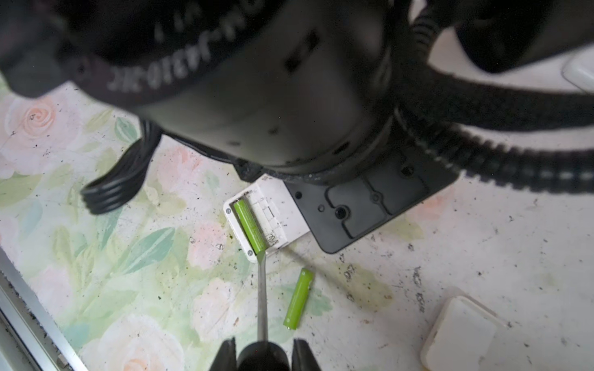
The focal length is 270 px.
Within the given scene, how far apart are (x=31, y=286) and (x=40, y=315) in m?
0.026

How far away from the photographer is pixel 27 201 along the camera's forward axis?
235mm

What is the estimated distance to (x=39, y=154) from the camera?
0.830ft

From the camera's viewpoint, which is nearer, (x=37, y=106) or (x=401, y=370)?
(x=401, y=370)

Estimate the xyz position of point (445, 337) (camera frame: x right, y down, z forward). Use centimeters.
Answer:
(10.5, 10.4, 20.8)

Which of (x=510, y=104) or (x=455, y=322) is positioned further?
(x=455, y=322)

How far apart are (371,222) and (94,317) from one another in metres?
0.231

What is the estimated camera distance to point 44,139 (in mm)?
259

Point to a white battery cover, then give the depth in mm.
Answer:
(460, 346), 206 mm

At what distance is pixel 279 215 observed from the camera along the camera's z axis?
211 mm

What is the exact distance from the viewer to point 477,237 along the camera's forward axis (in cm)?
23.9

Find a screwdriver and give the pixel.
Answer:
(262,296)

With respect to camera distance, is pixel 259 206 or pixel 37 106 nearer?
pixel 259 206

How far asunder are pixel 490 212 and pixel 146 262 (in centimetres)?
29.2

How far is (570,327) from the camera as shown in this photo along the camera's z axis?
0.218 m

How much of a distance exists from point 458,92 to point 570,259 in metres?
0.250

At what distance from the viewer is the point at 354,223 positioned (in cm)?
12.9

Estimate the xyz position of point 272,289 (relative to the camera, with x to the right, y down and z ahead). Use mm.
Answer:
(-21, 80, 217)

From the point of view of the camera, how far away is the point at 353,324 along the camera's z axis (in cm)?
21.0
